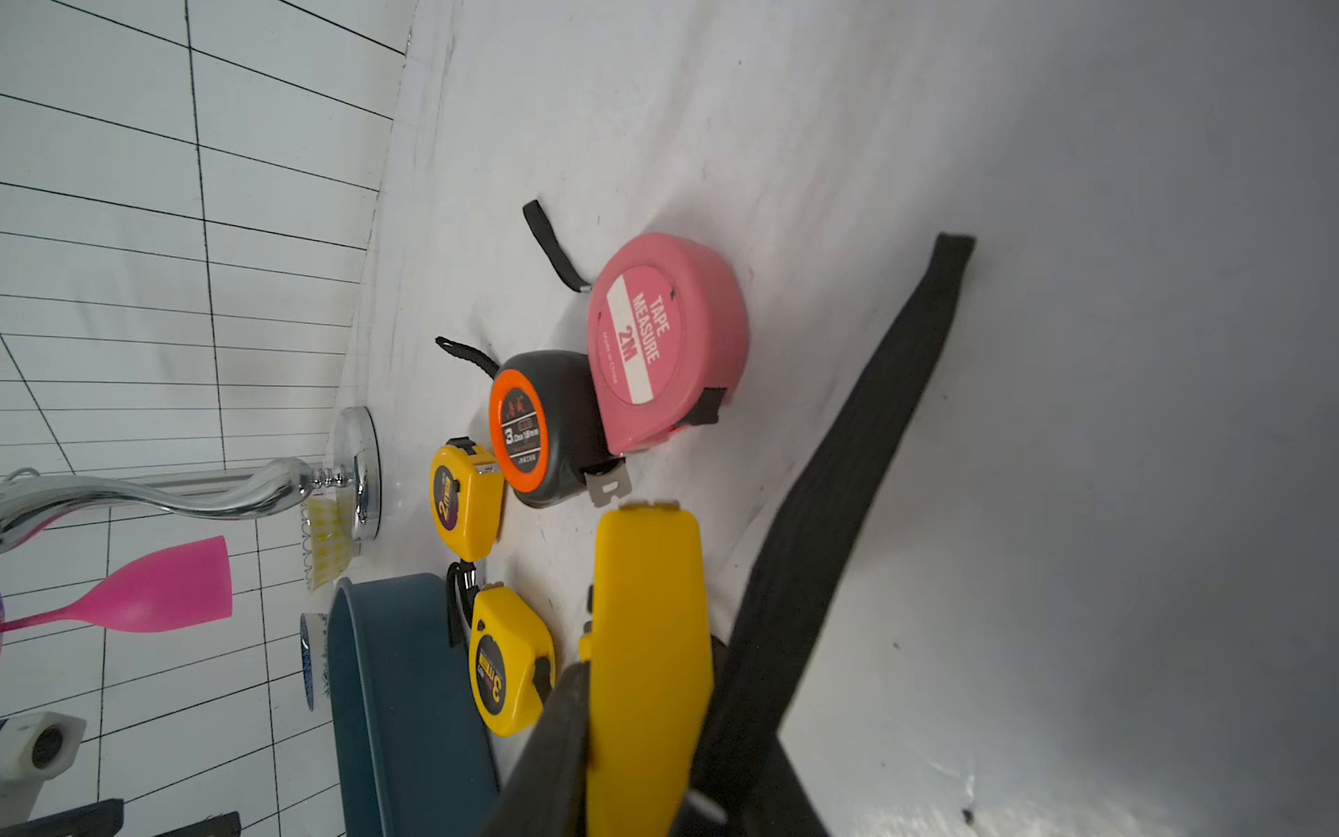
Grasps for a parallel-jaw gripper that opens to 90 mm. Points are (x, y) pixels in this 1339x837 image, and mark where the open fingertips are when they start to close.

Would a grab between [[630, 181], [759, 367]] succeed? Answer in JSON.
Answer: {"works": false, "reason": "slips"}

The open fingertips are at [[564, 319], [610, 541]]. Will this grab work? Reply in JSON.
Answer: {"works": true}

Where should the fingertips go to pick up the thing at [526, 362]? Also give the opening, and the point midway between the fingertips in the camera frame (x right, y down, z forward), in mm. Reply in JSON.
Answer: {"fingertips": [[584, 323], [658, 480]], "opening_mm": 70, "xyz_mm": [-12, -8, 175]}

